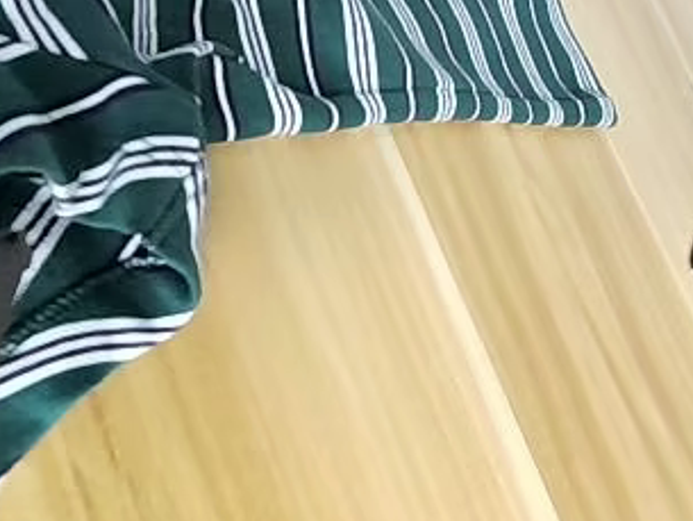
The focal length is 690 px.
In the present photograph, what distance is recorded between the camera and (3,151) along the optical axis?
0.14 m

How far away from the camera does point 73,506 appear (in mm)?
153

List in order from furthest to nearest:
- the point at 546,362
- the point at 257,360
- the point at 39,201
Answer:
the point at 546,362 → the point at 257,360 → the point at 39,201

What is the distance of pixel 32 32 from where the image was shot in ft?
0.52

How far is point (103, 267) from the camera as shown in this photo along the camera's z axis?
151 millimetres

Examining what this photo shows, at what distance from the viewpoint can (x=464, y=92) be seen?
28.2 centimetres

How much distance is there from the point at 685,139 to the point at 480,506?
0.27 meters

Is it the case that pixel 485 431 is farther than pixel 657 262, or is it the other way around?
pixel 657 262

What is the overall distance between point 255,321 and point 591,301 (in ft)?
0.55

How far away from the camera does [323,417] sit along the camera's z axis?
20.0 centimetres

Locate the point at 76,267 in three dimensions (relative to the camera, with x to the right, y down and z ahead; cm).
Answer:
(-5.9, 0.1, 14.7)

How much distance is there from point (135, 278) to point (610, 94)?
0.29m

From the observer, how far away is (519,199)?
292 millimetres

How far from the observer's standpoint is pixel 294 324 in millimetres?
201

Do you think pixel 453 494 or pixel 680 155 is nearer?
pixel 453 494

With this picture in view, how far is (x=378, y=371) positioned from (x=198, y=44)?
113 mm

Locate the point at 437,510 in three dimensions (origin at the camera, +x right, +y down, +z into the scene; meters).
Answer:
(0.027, 0.074, 0.218)

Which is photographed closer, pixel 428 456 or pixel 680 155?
pixel 428 456

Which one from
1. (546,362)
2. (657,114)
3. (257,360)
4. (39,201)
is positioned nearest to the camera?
(39,201)

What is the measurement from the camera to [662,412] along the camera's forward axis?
31.0cm

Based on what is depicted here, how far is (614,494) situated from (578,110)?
0.562ft

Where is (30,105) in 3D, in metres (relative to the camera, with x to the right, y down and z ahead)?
(-0.069, -0.033, 0.143)

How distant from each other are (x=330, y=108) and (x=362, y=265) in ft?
0.17
